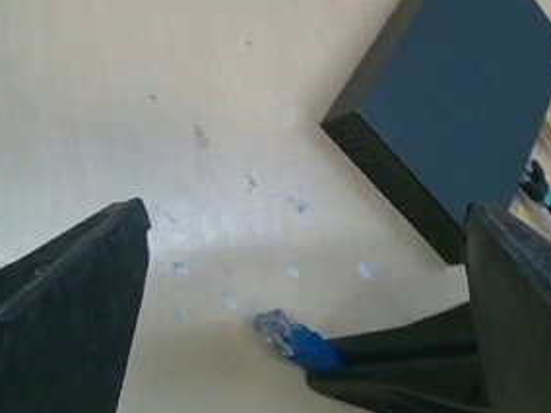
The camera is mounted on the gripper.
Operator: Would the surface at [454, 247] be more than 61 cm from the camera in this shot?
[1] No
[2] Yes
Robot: [1] No
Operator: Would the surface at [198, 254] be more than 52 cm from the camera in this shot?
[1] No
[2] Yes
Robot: [1] No
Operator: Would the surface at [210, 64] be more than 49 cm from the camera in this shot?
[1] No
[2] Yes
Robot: [1] No
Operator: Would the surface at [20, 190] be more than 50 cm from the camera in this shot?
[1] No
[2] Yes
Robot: [1] No
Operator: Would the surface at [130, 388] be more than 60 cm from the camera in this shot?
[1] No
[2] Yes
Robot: [1] No
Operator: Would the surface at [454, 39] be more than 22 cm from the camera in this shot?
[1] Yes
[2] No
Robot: [1] Yes
